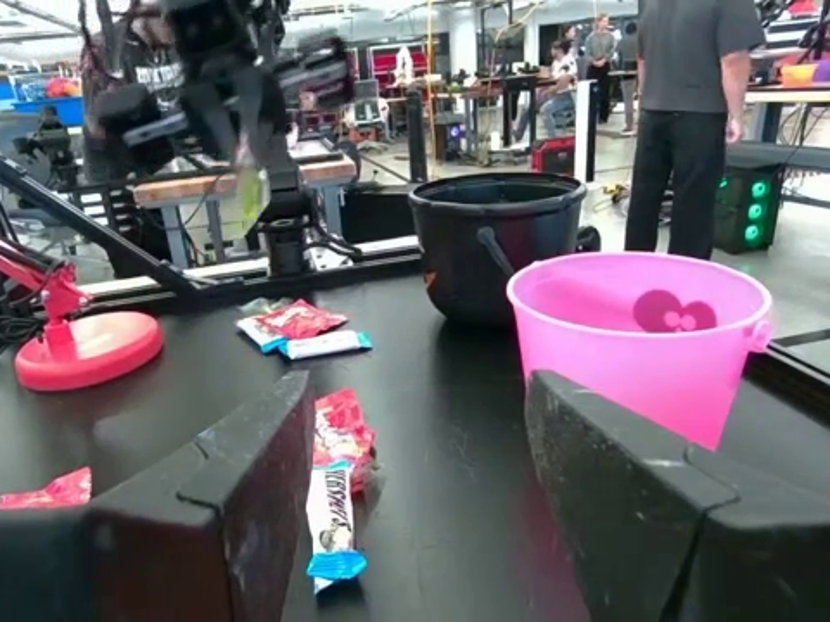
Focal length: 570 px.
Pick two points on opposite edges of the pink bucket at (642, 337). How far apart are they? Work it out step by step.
Physical size: about 13.8 cm
Edge pixels: (510, 280), (742, 367)
Apparent size = sqrt((742 - 510)^2 + (367 - 280)^2) = 248 px
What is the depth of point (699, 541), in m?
0.06
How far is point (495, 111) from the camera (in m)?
4.82
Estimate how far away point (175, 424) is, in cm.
47.1
